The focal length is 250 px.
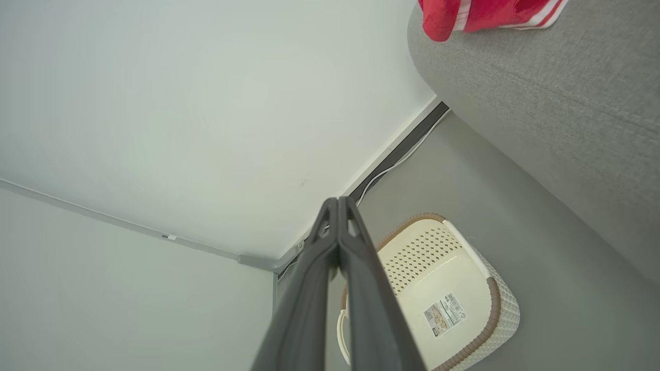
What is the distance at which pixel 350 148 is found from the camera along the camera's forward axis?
27.31 inches

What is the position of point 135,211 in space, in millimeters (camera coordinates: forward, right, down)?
(725, -562, 75)

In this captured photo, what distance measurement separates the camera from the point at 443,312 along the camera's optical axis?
0.46 m

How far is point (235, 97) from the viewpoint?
0.57 m

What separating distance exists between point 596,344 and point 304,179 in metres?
0.64

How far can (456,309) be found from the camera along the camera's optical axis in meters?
0.44

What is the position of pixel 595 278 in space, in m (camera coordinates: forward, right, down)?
(0.313, 0.342, 0.120)

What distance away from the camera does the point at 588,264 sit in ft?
1.07

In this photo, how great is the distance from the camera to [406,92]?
0.61m

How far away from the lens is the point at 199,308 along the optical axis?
0.70 meters

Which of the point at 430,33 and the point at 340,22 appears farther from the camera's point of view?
the point at 340,22

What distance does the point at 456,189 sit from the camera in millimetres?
541

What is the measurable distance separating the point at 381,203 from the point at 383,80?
32.0cm

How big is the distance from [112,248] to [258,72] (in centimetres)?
60.7

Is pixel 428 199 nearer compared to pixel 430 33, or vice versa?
pixel 430 33

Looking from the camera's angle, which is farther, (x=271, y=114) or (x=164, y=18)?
(x=271, y=114)

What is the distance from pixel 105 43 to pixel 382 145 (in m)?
0.65

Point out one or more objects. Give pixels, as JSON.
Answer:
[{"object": "clothing", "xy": [484, 13]}]
